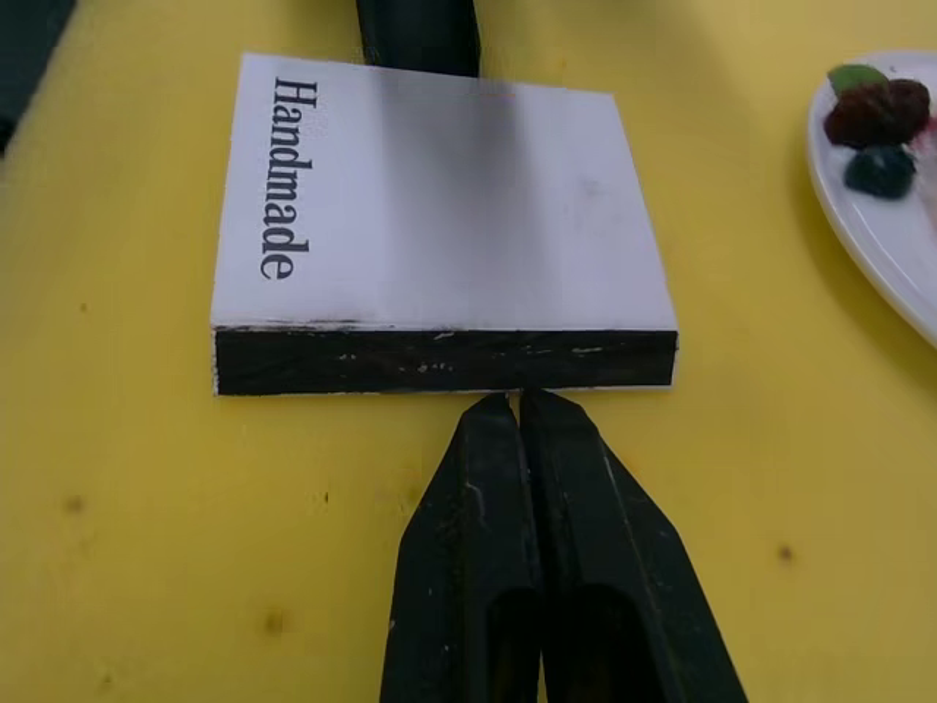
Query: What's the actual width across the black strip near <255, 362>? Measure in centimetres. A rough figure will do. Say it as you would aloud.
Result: one centimetre
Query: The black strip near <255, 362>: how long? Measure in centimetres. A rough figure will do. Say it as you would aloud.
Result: eight centimetres
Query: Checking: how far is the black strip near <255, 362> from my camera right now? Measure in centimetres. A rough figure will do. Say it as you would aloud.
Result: nine centimetres
